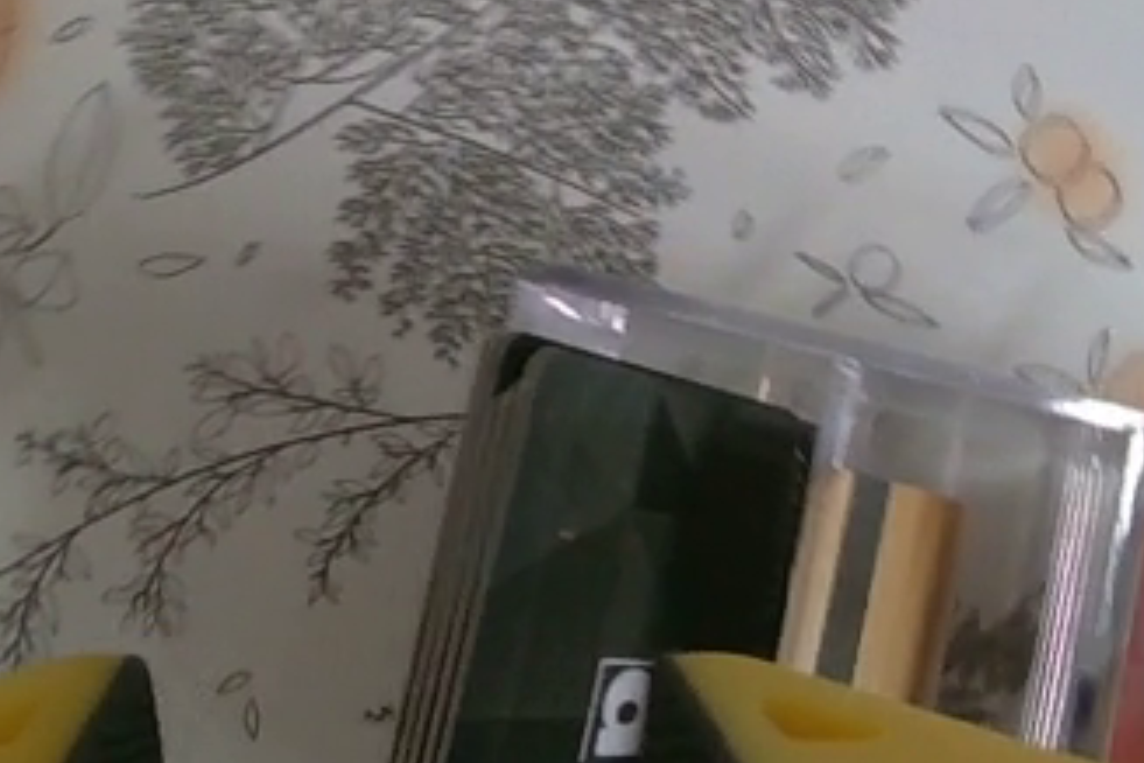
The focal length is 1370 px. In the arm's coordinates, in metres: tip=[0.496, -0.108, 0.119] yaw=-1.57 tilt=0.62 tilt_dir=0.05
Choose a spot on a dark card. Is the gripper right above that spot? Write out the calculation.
Dark card: at (592, 603)
Spot straight below the gripper: (412, 655)
Gap right in the picture ≈ 0.017 m
Gap up in the picture ≈ 0.003 m
Picture right, in the arm's axes = (cos(yaw), sin(yaw)) = (cos(-1.57), sin(-1.57)) = (0.001, -1.000)
Picture up, in the arm's axes = (-sin(yaw), cos(yaw)) = (1.000, 0.001)
Move = gap right × picture right + gap up × picture up = 0.017 × (0.001, -1.000) + 0.003 × (1.000, 0.001) = (0.003, -0.017) m
New position = tip + move = (0.496, -0.108) + (0.003, -0.017) = (0.499, -0.125) m
Length of the move = √(0.003² + (-0.017)²) = 0.017 m
Lined up (within 0.02 m)? 0.017 < 0.02, so yes
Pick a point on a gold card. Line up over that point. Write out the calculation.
Gold card: at (872, 579)
Spot straight below the gripper: (412, 655)
Gap right in the picture ≈ 0.045 m
Gap up in the picture ≈ 0.005 m
Picture right, in the arm's axes = (cos(yaw), sin(yaw)) = (cos(-1.57), sin(-1.57)) = (0.001, -1.000)
Picture up, in the arm's axes = (-sin(yaw), cos(yaw)) = (1.000, 0.001)
Move = gap right × picture right + gap up × picture up = 0.045 × (0.001, -1.000) + 0.005 × (1.000, 0.001) = (0.005, -0.045) m
New position = tip + move = (0.496, -0.108) + (0.005, -0.045) = (0.501, -0.153) m
Length of the move = √(0.005² + (-0.045)²) = 0.045 m
Lined up before the move (within 0.02 m)? 0.045 ≥ 0.02, so no
